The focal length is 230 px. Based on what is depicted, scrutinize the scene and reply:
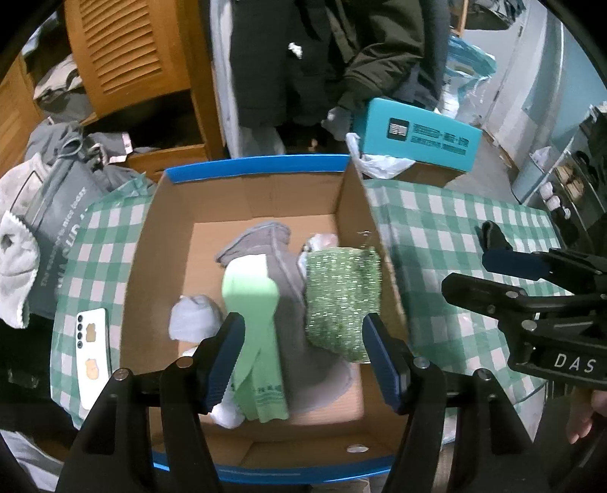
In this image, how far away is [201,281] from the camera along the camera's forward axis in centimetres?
28.6

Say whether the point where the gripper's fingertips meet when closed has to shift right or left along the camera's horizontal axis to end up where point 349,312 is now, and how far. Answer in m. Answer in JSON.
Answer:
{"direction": "right", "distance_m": 0.042}

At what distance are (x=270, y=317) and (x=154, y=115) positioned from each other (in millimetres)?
1020

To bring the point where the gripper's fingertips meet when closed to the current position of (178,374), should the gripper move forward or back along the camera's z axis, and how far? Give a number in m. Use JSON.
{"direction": "back", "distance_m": 0.066}

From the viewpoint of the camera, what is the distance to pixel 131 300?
0.165 metres

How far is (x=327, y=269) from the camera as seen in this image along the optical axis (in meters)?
0.221

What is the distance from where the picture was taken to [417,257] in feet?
0.988

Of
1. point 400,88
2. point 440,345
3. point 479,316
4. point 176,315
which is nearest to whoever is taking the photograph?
point 176,315

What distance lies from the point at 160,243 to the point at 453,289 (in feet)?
0.897

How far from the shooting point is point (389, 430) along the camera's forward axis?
150 millimetres

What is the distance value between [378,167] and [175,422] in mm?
552

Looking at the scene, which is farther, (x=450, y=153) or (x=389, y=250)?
(x=450, y=153)

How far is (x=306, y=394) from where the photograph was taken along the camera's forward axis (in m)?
0.207

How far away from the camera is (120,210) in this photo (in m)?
0.329

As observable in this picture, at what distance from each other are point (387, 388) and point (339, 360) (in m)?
0.163

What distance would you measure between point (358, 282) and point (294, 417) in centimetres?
16.7

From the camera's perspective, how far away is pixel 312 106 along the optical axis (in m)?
0.460

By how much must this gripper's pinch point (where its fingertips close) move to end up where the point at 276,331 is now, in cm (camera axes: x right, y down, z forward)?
(-2.4, 3.9, 8.5)

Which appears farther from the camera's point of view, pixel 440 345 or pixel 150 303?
pixel 440 345

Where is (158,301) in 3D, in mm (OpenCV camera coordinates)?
(-155, 50, 213)

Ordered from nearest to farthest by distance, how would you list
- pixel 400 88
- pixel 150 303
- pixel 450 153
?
pixel 150 303 → pixel 400 88 → pixel 450 153

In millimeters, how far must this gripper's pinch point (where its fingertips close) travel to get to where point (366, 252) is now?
102

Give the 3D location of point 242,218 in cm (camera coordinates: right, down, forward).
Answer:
(-8.6, -5.3, 32.7)

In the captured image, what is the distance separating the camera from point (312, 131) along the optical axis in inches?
31.20

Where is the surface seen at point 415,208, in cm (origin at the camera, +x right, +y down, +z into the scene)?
(18.7, -7.8, 34.5)

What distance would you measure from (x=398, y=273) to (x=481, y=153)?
5.191 ft

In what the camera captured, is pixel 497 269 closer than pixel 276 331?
Yes
